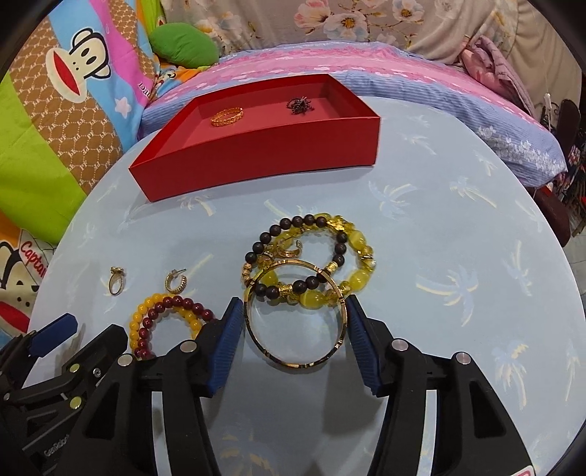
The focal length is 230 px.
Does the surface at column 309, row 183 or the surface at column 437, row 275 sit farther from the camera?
surface at column 309, row 183
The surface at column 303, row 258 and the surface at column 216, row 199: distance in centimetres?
10.2
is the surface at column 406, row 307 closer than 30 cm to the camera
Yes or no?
yes
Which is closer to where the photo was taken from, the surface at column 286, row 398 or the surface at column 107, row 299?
surface at column 286, row 398
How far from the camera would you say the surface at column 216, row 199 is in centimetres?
19.3
